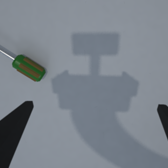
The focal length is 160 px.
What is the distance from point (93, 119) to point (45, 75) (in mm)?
125

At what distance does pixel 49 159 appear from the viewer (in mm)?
407

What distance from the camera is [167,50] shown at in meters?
0.219

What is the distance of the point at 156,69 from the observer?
0.775ft

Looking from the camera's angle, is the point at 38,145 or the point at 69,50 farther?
the point at 38,145

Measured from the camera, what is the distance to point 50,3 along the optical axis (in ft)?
0.670

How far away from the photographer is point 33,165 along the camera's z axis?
428 mm

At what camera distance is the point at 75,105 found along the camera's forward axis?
0.967ft

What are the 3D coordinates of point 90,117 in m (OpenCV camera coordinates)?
(0.012, 0.063, 0.307)

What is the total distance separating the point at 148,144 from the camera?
0.334 meters

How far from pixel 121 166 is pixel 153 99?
0.214 metres

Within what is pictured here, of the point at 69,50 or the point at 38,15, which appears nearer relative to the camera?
the point at 38,15

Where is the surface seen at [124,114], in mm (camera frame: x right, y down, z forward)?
(75, 56, 294)

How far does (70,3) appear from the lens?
0.661ft

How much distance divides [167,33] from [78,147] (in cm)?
28.9

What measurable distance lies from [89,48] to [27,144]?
0.280 m
